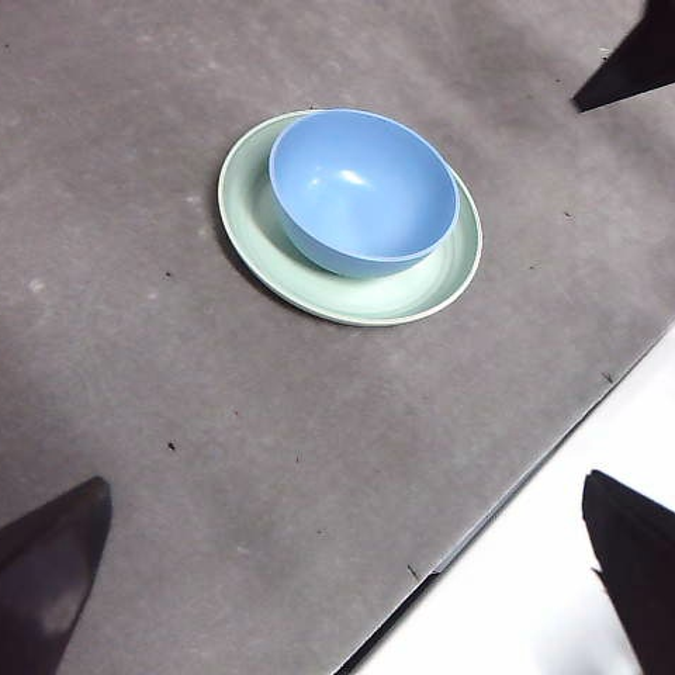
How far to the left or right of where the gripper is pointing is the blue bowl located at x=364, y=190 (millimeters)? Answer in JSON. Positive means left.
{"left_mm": -11}
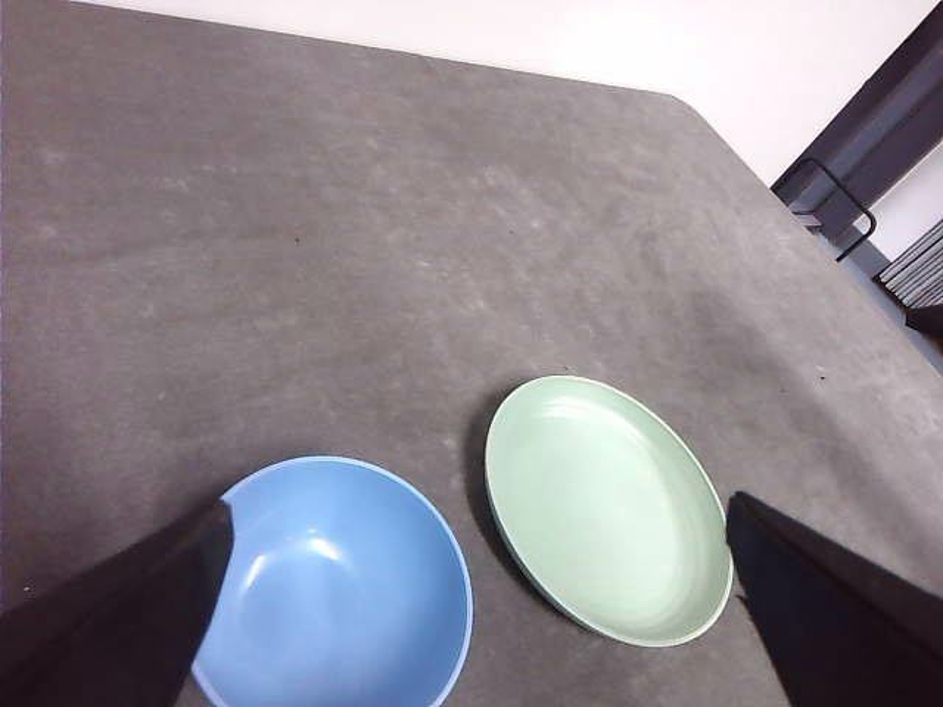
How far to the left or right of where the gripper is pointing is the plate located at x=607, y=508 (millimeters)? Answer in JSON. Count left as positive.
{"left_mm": -89}
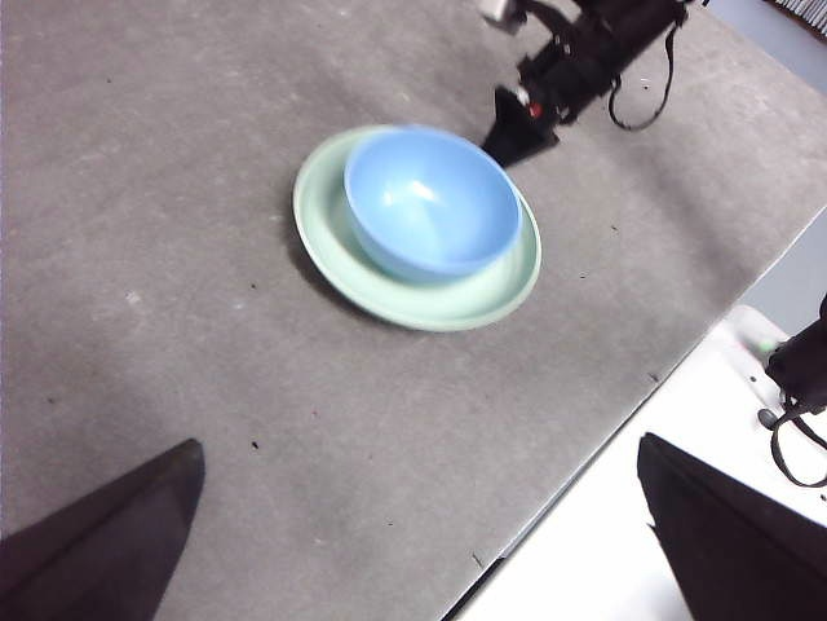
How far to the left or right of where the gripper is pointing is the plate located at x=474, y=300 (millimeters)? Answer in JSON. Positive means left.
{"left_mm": -41}
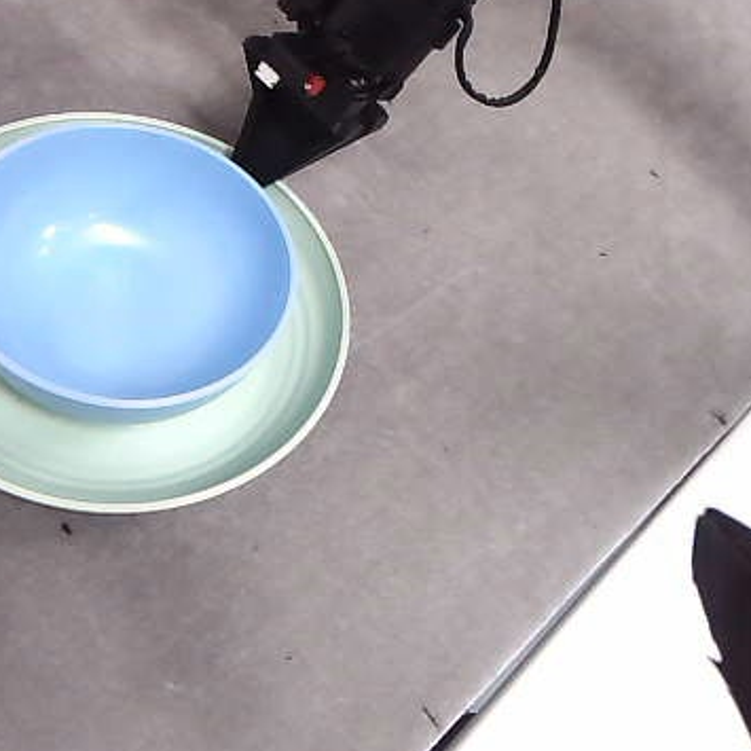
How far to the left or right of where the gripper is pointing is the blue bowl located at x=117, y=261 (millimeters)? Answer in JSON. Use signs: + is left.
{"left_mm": 104}
